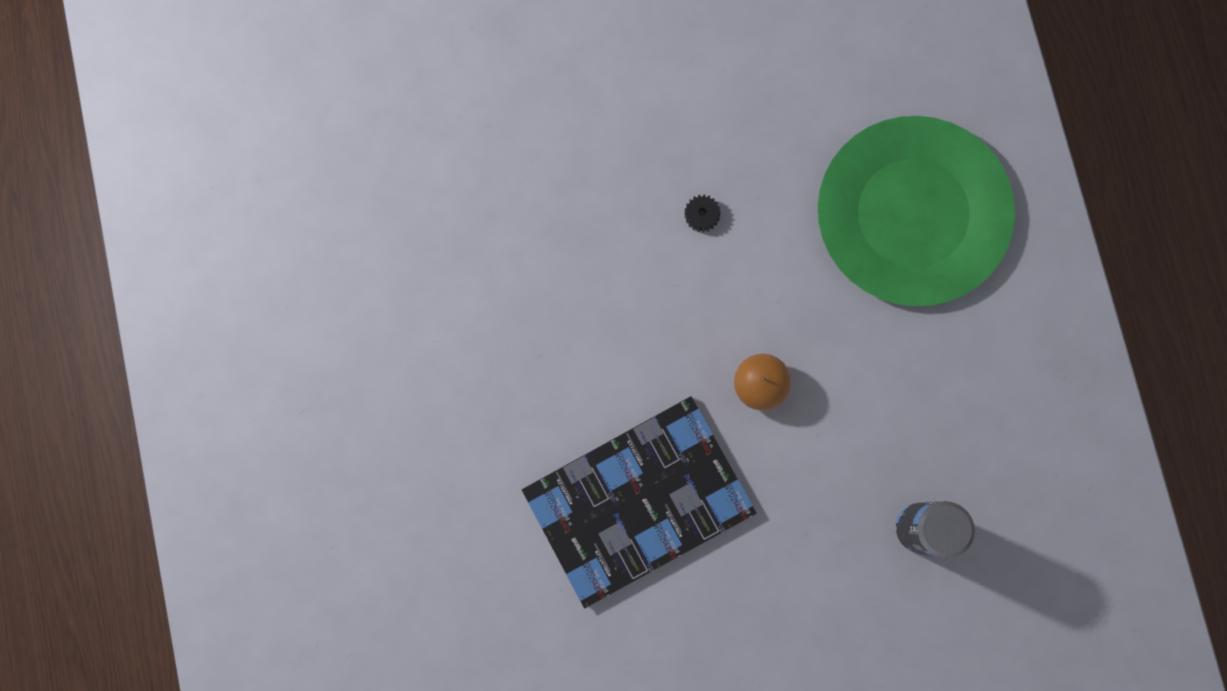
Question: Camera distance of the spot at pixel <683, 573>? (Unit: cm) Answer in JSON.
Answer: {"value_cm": 131}

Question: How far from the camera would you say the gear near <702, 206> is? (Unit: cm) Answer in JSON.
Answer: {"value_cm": 135}

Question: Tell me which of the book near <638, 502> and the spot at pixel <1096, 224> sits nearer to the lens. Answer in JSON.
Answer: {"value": "book near <638, 502>"}

